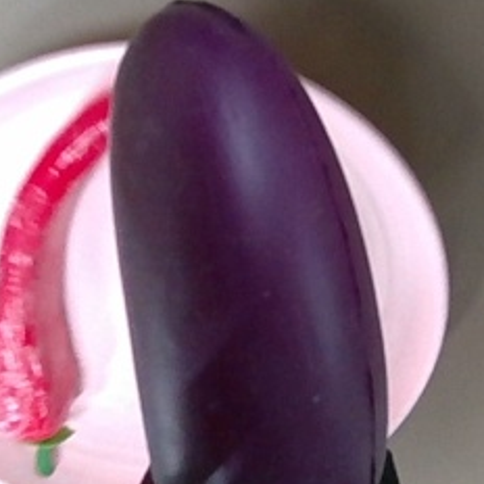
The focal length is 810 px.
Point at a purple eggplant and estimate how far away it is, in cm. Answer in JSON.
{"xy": [236, 222], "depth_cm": 10.8}
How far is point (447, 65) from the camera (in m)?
0.273
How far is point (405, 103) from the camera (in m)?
0.277
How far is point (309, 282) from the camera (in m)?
0.112
